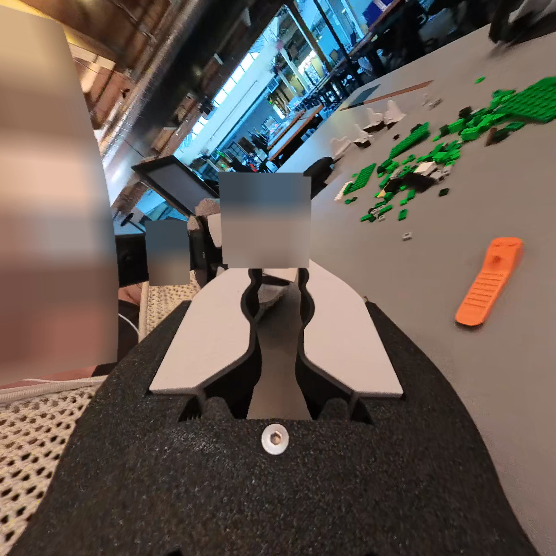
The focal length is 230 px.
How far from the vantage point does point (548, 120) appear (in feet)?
0.71

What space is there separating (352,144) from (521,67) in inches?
17.89

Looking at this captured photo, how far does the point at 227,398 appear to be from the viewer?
7.2 cm

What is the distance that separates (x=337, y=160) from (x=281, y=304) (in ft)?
1.91

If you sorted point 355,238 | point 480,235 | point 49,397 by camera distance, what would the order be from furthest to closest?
point 355,238
point 49,397
point 480,235

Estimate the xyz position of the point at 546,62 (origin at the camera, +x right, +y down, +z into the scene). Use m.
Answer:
(0.317, -0.254, 0.275)

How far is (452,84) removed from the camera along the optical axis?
1.369 ft

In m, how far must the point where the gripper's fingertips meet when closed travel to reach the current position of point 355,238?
0.22

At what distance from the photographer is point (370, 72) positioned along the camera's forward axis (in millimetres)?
4286

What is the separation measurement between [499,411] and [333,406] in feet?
0.42

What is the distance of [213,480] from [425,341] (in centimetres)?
17.8

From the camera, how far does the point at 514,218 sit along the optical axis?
184 mm

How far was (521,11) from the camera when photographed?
33.8 cm

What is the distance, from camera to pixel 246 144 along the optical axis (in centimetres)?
430.4

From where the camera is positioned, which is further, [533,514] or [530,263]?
[530,263]

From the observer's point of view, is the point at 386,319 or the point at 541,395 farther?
the point at 541,395

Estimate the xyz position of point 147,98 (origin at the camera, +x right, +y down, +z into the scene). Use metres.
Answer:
(-2.208, -3.048, 3.957)

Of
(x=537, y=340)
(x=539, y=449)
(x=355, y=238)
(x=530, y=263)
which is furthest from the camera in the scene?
(x=355, y=238)

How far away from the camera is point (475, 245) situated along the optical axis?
0.19 metres

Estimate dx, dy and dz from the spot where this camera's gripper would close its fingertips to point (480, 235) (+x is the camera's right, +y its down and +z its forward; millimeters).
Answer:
(169, -26, 52)

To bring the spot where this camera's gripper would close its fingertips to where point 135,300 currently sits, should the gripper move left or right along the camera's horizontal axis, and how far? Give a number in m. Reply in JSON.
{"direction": "left", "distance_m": 0.227}

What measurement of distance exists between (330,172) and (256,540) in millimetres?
765

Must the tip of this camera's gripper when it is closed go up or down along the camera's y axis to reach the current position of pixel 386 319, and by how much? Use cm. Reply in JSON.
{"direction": "down", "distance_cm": 2.5}

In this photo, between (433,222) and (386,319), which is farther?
(433,222)

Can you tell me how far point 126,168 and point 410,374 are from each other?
20.093ft

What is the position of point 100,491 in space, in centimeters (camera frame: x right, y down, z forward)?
(-3.2, 3.8, 4.2)

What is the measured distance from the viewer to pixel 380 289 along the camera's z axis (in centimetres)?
23.7
